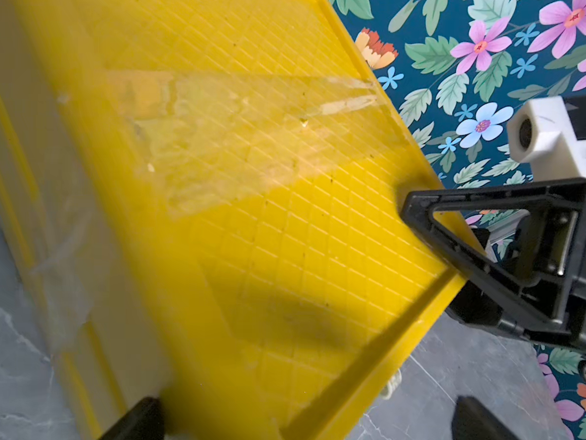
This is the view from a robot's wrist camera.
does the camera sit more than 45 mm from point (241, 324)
Yes.
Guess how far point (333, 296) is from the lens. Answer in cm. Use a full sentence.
The estimated depth of point (333, 296) from the camera is 12.4 cm.
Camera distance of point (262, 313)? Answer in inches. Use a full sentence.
The estimated depth of point (262, 313) from the camera is 4.2 in.
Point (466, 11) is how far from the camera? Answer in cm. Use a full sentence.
Point (466, 11) has a depth from the camera of 37.6 cm.
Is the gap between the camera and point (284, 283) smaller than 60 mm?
No.
